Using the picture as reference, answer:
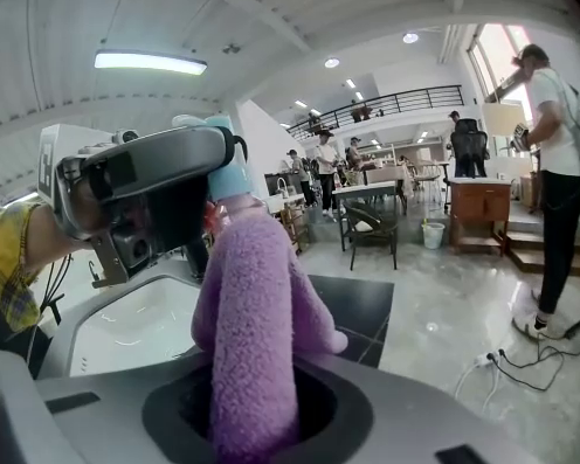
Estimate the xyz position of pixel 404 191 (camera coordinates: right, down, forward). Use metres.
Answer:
(1.567, -0.591, 2.294)

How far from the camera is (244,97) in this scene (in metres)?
2.685

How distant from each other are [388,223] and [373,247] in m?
0.648

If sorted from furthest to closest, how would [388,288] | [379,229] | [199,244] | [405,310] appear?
[379,229] > [405,310] > [199,244] > [388,288]

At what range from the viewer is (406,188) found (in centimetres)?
226.1

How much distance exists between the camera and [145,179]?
8.2 centimetres

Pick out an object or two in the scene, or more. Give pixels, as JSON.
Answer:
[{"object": "purple cloth", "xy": [250, 299]}]

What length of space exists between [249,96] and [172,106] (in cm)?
129.1

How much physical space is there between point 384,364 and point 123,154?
118.8 cm

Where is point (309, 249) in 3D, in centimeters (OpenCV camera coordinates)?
(29.8, 26.4, 270.6)

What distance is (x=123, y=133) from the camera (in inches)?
4.37

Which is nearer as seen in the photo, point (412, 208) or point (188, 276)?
point (188, 276)

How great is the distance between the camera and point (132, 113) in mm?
2010

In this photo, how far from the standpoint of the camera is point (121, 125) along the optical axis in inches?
82.11

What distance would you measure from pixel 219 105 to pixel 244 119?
2.008 ft

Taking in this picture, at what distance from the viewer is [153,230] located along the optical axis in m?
0.128

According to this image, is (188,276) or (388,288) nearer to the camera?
(388,288)

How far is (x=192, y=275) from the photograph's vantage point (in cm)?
39.9
